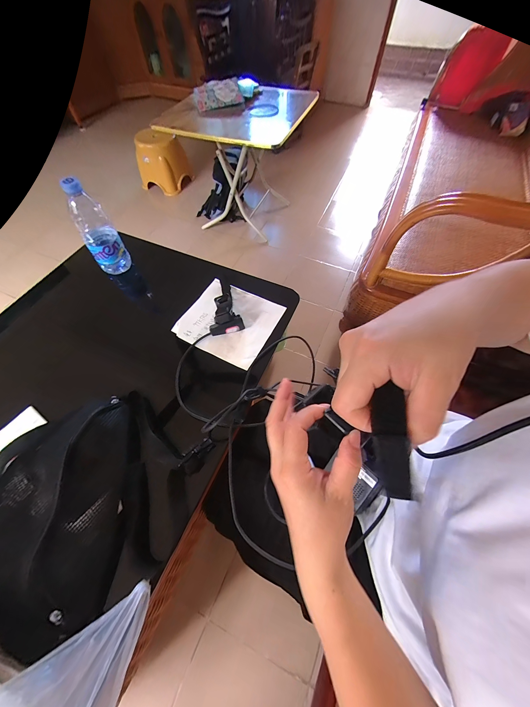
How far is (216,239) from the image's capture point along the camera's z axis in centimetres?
166.3

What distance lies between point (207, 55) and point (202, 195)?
0.82 metres

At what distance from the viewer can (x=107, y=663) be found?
0.25 meters

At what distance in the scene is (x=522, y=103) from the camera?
3.897 ft

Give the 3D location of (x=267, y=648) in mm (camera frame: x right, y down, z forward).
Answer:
(7, 770, 640)

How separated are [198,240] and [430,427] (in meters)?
1.94

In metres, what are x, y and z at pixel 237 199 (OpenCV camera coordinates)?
(-0.146, -0.825, 1.311)

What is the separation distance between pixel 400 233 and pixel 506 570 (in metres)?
0.67

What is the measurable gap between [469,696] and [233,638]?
0.77 meters

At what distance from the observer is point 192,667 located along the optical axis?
645 millimetres

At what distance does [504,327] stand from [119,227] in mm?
2350

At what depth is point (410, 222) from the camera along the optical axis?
23.69 inches

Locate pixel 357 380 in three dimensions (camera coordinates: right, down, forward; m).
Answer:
(0.056, 0.016, 0.149)

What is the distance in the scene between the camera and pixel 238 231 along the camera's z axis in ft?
5.00

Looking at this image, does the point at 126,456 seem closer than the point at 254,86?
Yes

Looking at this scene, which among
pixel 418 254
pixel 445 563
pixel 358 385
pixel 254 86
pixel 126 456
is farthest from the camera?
pixel 254 86

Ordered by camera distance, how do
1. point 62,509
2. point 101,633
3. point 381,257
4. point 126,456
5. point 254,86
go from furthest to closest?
point 254,86 → point 381,257 → point 126,456 → point 62,509 → point 101,633

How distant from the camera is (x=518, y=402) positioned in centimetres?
23.5

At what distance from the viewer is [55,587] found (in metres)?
0.29

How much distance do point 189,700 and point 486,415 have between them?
98.6cm

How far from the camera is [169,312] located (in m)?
0.75

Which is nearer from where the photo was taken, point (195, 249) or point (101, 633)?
point (101, 633)
